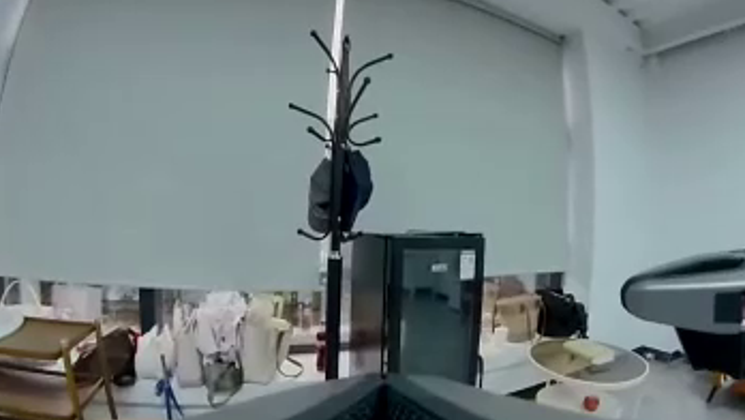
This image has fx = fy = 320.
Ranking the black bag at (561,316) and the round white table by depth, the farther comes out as the black bag.
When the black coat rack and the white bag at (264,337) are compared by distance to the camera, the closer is the black coat rack.
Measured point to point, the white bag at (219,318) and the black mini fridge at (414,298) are 86.5 centimeters apart.
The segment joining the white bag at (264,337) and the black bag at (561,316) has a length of 177.7 centimeters.
